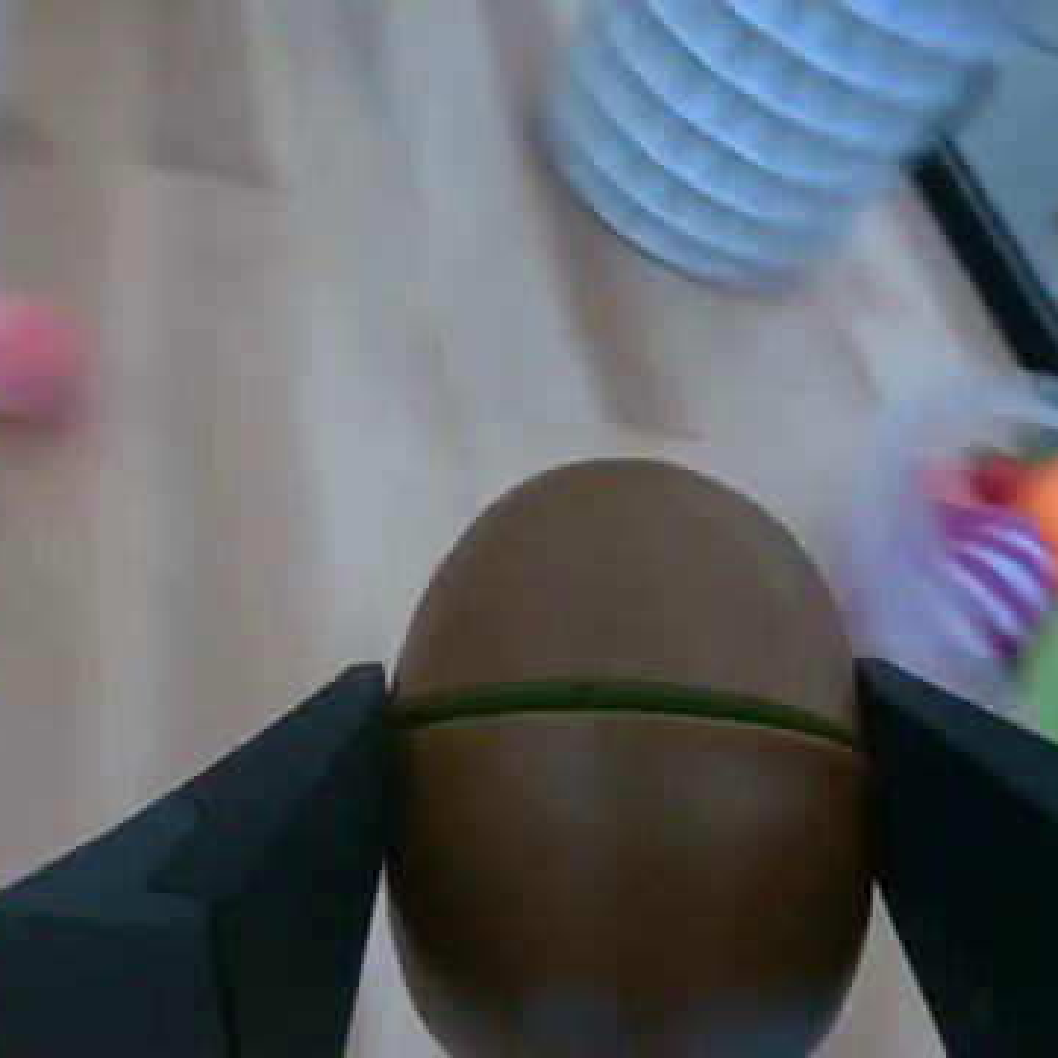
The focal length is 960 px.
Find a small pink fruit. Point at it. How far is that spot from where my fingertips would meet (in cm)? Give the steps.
Where the fingertips would meet: pixel (619, 699), depth: about 10.9 cm
Small pink fruit: pixel (16, 348), depth: about 20.6 cm
Ahead = object depth - fingertip depth = 20.6 - 10.9 = 9.7 cm
Right of the fingertips: about -12.1 cm
Down from the fingertips: about -5.9 cm
Total distance = sqrt(ahead^2 + right^2 + down^2) = sqrt(9.7^2 + (-12.1)^2 + (-5.9)^2) = 16.6 cm
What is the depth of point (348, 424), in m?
0.26
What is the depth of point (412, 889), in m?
0.09
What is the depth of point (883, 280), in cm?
41.2
